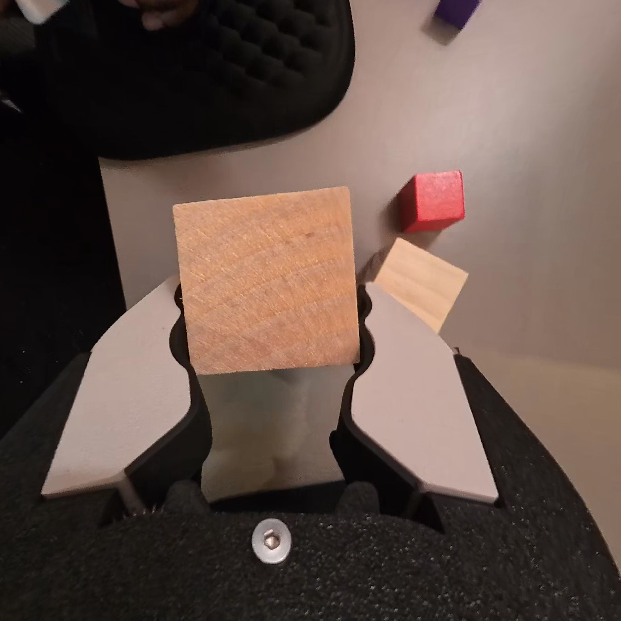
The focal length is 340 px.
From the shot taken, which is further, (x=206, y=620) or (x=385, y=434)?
(x=385, y=434)

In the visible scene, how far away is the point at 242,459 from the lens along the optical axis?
0.660 feet

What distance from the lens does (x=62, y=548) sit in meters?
0.05

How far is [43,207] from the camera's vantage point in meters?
0.19

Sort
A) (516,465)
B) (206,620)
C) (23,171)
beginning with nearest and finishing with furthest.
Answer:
(206,620) → (516,465) → (23,171)

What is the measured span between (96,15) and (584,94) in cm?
28.6

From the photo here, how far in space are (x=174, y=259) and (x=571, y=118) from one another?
0.825 ft

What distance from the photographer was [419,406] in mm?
78

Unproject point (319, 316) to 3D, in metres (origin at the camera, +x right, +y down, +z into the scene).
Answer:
(0.002, 0.002, 0.099)

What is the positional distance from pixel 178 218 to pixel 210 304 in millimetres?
26

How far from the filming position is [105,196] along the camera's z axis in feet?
0.64

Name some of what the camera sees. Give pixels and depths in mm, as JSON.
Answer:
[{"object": "table", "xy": [527, 121], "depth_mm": 216}]

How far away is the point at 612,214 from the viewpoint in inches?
8.63

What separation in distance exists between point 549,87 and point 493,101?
33mm

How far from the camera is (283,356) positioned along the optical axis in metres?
0.10

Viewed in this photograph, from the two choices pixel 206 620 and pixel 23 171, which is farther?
pixel 23 171

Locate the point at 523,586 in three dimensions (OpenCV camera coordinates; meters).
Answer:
(0.030, 0.039, 0.052)

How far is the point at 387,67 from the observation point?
20.9cm
